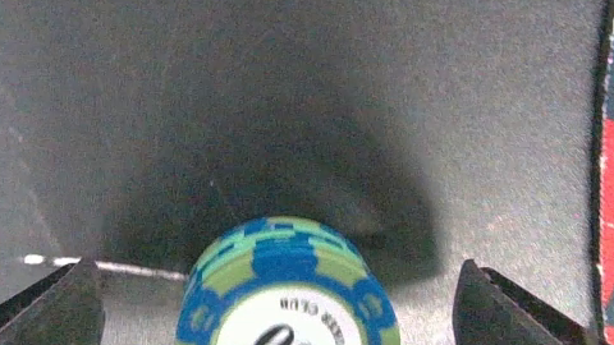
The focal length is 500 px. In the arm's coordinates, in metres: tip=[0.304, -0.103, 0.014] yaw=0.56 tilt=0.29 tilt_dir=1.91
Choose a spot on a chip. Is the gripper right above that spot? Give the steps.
Chip: pixel (288, 336)
Going straight down, the gripper lands at: (279, 293)
Gap right in the image ≈ 0.001 m
Gap up in the image ≈ -0.002 m
Image right, in the arm's axes = (cos(yaw), sin(yaw)) = (cos(0.56), sin(0.56)) = (0.847, 0.531)
Image up, in the arm's axes = (-sin(yaw), cos(yaw)) = (-0.531, 0.847)
Move = gap right × image right + gap up × image up = 0.001 × (0.847, 0.531) + (-0.002) × (-0.531, 0.847) = (0.002, -0.001) m
Goal = tip + move = (0.304, -0.103) + (0.002, -0.001) = (0.306, -0.104) m
Length of the move = √(0.002² + (-0.001)²) = 0.002 m
Lined up (within 0.02 m)? 0.002 < 0.02, so yes
